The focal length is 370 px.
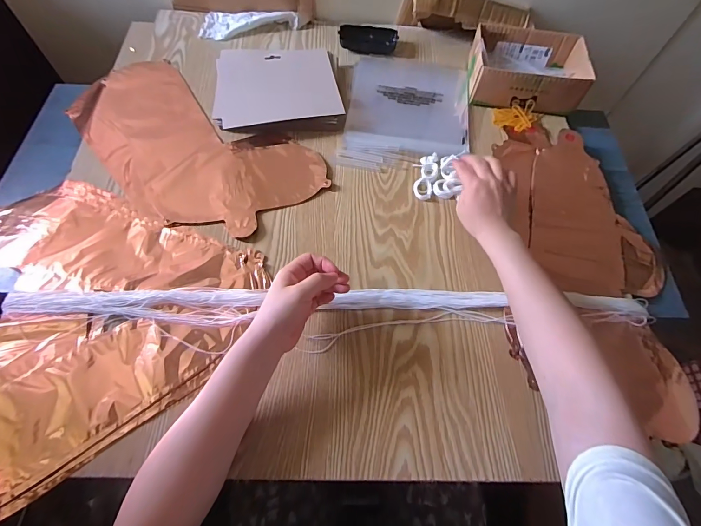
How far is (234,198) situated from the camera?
0.55m

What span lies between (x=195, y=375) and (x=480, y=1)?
804mm

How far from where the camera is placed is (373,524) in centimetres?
60.6

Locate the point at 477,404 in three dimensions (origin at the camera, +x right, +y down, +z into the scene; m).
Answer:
(0.150, 0.166, 0.442)

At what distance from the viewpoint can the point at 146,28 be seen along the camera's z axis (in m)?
0.72

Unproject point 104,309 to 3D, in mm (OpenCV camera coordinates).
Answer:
(-300, 56, 450)

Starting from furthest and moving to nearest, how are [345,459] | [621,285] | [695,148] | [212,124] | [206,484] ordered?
[695,148], [212,124], [621,285], [345,459], [206,484]

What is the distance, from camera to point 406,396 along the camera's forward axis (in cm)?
44.0

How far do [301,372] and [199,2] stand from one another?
0.74 m

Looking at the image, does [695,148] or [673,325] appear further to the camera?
[695,148]

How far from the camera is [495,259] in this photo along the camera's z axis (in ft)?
1.53

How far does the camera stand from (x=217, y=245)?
51.0 centimetres

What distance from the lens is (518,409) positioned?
1.455 ft

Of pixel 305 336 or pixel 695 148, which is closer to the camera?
pixel 305 336

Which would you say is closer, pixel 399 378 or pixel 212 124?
pixel 399 378

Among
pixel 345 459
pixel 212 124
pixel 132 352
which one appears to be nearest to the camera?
pixel 345 459

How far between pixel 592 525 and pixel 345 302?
1.009 feet

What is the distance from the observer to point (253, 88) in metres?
0.63

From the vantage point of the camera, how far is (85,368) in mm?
428

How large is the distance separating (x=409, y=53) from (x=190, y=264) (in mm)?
581

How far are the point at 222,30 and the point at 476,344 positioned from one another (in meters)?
0.73

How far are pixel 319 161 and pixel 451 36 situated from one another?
43.2cm

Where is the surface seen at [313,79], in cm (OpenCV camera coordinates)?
(-6.4, -31.8, 63.9)
